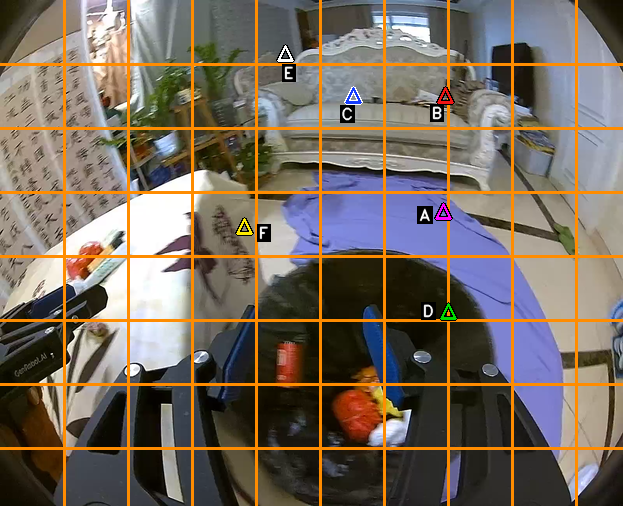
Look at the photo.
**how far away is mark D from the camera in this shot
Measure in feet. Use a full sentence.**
The camera is separated from mark D by 0.8 ft.

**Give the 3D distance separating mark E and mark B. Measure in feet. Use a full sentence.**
A straight line from mark E to mark B would be 10.9 ft long.

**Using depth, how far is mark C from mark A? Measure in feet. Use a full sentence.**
The actual distance between mark C and mark A is close to 4.2 ft.

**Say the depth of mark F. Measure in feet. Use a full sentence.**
The distance from the camera to mark F is 1.6 ft.

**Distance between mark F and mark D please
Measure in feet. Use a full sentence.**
A straight line from mark F to mark D would be 1.4 ft long.

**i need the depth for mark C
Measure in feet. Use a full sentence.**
Mark C appears at a camera distance of 5.6 ft.

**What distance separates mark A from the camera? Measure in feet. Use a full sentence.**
Seen from the camera, mark A lies at a depth of 4.0 ft.

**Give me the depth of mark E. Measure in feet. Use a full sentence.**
The distance between the lens and mark E is 10.6 ft.

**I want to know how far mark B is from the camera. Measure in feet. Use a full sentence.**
In camera coordinates, mark B has a depth of 4.7 ft.

